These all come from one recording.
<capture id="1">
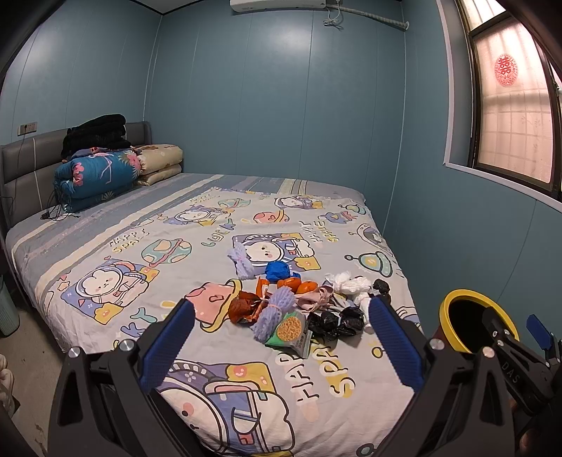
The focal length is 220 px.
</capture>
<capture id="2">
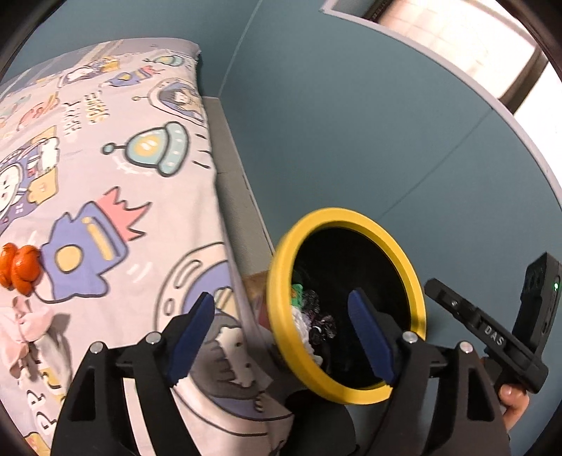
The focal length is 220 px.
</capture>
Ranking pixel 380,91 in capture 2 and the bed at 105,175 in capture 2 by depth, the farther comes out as pixel 380,91 in capture 2.
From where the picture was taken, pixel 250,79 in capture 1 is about 156 centimeters away.
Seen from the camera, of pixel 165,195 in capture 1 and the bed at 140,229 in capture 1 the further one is pixel 165,195 in capture 1.
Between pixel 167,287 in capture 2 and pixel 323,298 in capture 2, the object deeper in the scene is pixel 323,298 in capture 2.
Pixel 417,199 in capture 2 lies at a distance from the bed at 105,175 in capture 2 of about 57 centimeters.
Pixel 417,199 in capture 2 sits 37 centimeters from the camera.
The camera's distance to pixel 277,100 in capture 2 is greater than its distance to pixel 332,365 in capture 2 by 39 centimeters.
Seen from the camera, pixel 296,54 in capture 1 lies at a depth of 139 centimeters.
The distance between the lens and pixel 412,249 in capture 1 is 121 centimeters.
